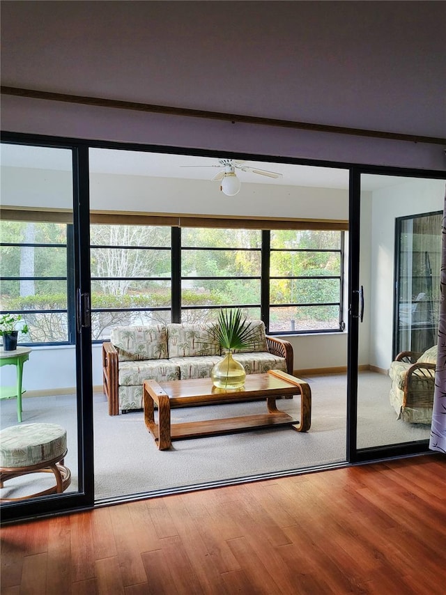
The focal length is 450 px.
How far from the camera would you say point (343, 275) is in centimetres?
612

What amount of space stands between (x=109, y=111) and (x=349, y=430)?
2490mm

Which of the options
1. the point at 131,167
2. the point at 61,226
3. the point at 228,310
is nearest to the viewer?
the point at 61,226

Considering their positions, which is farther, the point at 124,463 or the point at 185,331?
the point at 185,331

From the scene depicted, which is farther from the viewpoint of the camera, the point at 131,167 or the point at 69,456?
the point at 131,167

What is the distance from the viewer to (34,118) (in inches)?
90.4

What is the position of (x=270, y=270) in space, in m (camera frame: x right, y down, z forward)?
(0.61, -0.35, 5.84)

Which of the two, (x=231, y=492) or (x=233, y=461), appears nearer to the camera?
(x=231, y=492)

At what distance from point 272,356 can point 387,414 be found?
1.85 meters

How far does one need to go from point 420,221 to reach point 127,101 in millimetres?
2186

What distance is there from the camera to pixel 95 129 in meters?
2.40

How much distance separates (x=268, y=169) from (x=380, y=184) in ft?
6.15

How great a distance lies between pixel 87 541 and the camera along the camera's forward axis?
7.20 ft

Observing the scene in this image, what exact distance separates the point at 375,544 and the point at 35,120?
2704mm

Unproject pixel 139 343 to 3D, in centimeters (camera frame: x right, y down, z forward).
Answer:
(-90, 50, 483)

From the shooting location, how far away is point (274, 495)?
8.71 ft

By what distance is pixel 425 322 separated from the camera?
3.29 m

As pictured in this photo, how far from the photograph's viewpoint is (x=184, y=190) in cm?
532

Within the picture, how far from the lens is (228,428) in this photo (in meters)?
3.80

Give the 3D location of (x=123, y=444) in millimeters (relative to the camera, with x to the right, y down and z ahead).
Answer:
(-789, 1165, 3562)

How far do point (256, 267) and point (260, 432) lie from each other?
249 centimetres

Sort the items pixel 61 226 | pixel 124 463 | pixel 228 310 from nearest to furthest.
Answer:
pixel 61 226 → pixel 124 463 → pixel 228 310

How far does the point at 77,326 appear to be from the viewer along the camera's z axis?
8.20 ft
